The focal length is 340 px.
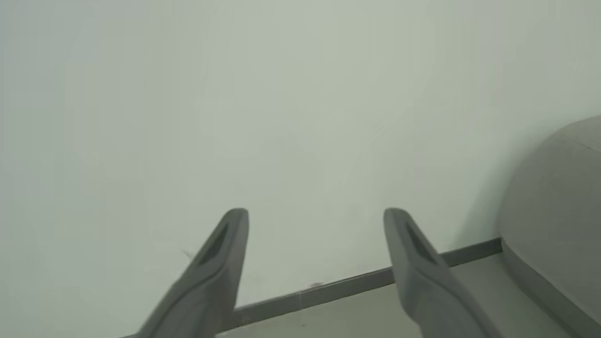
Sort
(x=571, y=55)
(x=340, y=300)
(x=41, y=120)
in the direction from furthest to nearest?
(x=340, y=300) → (x=571, y=55) → (x=41, y=120)

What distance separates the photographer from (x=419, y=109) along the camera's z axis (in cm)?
49.9

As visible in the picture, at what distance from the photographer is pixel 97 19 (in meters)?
0.355

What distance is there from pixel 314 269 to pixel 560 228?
399 millimetres

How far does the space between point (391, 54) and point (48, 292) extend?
588mm

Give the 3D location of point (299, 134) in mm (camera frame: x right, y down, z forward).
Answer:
(-1, -47, 474)

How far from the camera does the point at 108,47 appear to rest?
1.214 ft

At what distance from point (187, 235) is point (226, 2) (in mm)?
322

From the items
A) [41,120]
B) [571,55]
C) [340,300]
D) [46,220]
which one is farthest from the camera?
[340,300]

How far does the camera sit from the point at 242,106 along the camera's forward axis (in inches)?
17.17

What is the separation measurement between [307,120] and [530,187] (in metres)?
0.384

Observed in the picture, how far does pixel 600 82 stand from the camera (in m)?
0.554

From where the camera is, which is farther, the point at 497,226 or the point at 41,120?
the point at 497,226

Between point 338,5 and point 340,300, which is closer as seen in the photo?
point 338,5

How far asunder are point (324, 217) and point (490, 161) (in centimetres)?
31.3

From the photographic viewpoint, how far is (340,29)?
41.4 centimetres

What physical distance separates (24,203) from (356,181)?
0.442 meters

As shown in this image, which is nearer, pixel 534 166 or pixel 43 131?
pixel 43 131

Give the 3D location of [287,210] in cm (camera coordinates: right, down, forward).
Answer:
(-2.0, 6.4, 53.6)

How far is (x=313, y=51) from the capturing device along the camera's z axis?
421mm

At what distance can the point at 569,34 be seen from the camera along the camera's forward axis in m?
0.490

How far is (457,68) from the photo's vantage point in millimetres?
478

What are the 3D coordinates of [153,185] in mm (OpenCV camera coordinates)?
(-192, 21, 461)
